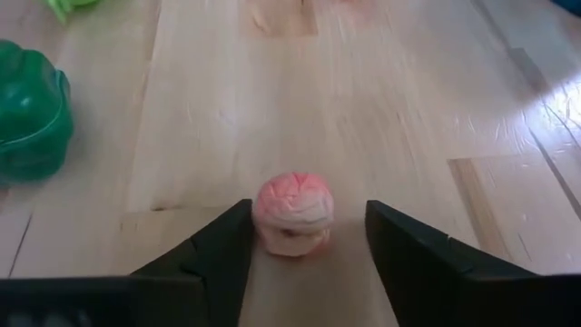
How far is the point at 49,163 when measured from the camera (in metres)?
0.110

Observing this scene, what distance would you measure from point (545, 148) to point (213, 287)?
0.150 metres

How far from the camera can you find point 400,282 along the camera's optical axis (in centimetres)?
8.3

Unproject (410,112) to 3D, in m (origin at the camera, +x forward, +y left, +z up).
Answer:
(0.138, -0.057, 0.023)

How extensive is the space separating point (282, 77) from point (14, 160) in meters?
0.109

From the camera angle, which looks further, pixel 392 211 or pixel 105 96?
pixel 105 96

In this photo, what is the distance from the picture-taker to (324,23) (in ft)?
0.542

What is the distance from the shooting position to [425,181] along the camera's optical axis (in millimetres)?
121

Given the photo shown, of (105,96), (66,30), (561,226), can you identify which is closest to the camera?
(561,226)

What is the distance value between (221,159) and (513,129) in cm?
13.3

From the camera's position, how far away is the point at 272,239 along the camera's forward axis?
9.1 centimetres

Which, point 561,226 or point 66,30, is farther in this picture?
point 66,30

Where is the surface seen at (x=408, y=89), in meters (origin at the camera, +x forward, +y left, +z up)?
(0.144, -0.058, 0.035)

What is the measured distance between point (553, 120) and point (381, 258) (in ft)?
0.378

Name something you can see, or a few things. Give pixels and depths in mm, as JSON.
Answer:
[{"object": "pinkish toy fruit", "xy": [292, 215], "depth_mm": 85}]

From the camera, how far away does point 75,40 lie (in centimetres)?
15.4

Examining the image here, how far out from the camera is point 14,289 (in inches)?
1.36

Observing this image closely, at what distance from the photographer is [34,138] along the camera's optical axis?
0.325 feet
